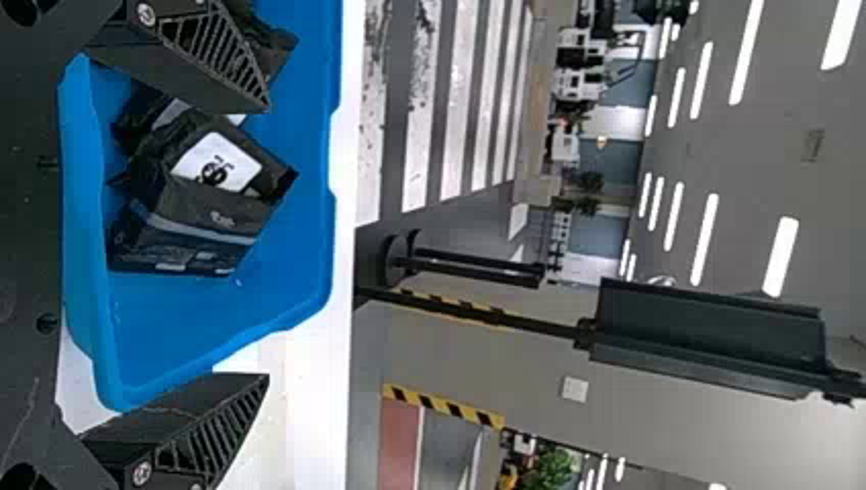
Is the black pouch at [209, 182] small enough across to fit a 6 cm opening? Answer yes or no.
no

